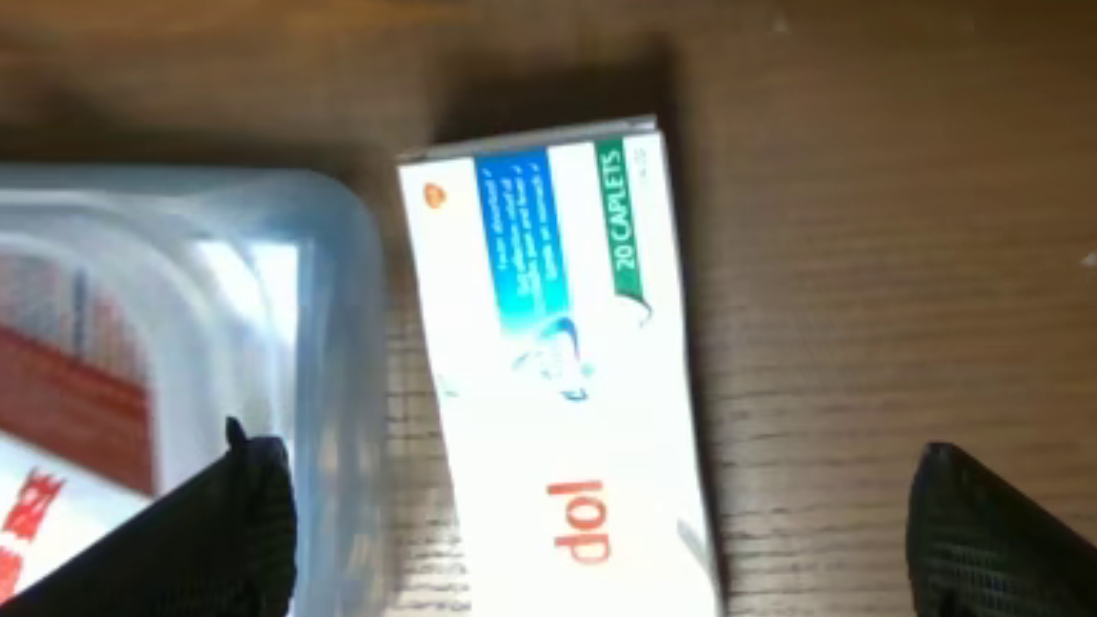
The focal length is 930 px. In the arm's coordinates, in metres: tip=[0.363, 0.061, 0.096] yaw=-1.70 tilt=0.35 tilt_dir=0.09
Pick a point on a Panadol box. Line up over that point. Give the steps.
Panadol box: at (541, 207)
Spot straight below the gripper: (635, 320)
Gap right in the image ≈ -0.018 m
Gap up in the image ≈ 0.022 m
Image right, in the arm's axes = (cos(yaw), sin(yaw)) = (cos(-1.70), sin(-1.70)) = (-0.129, -0.992)
Image up, in the arm's axes = (-sin(yaw), cos(yaw)) = (0.992, -0.129)
Move = gap right × image right + gap up × image up = -0.018 × (-0.129, -0.992) + 0.022 × (0.992, -0.129) = (0.024, 0.015) m
New position = tip + move = (0.363, 0.061) + (0.024, 0.015) = (0.387, 0.076) m
Distance to move = √(0.024² + 0.015²) = 0.028 m
Lined up before the move (within 0.02 m)? 0.028 ≥ 0.02, so no
